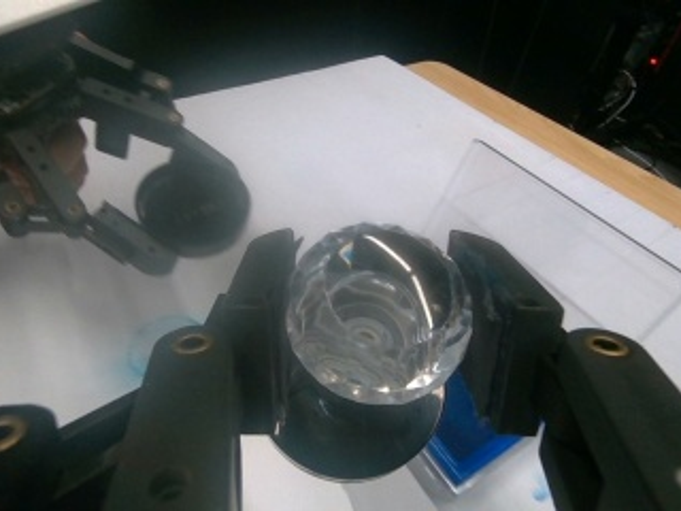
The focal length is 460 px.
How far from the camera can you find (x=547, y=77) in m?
1.414

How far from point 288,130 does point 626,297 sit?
1.074ft

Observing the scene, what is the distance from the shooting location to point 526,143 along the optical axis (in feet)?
1.528

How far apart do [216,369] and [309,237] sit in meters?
0.282

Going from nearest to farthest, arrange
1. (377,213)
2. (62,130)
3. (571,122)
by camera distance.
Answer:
(62,130) < (377,213) < (571,122)

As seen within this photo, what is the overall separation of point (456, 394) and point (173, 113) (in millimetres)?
208

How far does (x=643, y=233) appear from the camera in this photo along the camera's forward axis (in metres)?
0.375

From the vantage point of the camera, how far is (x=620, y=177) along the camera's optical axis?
0.468 m

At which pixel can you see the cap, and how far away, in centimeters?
(194,209), 22.0 centimeters

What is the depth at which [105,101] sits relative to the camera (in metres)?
0.223

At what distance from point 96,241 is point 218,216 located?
54 mm

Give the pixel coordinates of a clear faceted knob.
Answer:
(377,309)

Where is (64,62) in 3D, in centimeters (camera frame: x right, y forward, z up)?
(-12.9, 21.2, 9.0)

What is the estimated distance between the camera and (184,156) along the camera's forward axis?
239 mm

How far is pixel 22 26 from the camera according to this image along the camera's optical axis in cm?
16.5

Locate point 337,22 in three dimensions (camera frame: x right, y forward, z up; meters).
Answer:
(-0.009, 1.243, 0.629)

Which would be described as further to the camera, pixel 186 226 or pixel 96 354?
pixel 96 354

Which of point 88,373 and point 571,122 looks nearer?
point 88,373

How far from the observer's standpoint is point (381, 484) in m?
0.221
